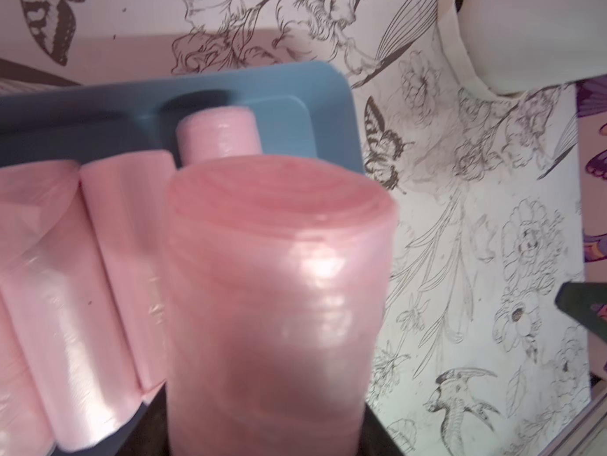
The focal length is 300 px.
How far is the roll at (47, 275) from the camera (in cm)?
12.8
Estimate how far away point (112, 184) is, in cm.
13.2
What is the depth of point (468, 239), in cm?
30.9
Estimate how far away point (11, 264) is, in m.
0.121
